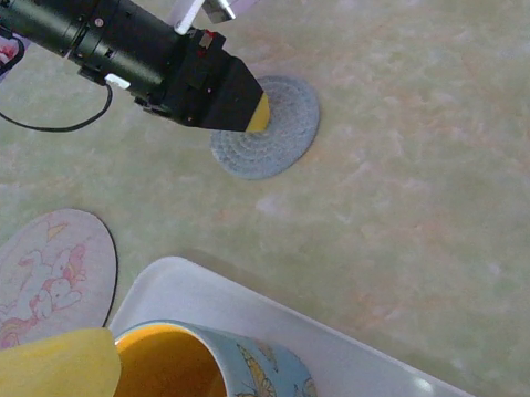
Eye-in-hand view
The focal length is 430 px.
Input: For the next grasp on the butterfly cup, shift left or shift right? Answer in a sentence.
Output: To grasp the butterfly cup, the jaws have to slide left.
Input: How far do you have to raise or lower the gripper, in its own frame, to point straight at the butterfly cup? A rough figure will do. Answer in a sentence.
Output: On the wrist cam picture, the butterfly cup is away from where the fingers aim, vertically, by 0.16 metres down.
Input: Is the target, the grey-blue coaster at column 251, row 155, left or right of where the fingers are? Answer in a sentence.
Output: Measured against the claw, the grey-blue coaster lies left.
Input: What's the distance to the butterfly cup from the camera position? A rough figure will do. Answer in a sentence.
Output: Relative to the camera, the butterfly cup sits at a depth of 0.27 metres.
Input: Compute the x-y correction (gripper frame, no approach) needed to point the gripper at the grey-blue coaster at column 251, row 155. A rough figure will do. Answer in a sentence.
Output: Aligning the claw with the grey-blue coaster at column 251, row 155 in the gripper's own frame takes 0.06 metres left and 0.07 metres down.
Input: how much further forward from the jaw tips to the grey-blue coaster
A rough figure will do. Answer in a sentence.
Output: For the fingertips to be even with the grey-blue coaster, the arm must advance 0.28 metres.
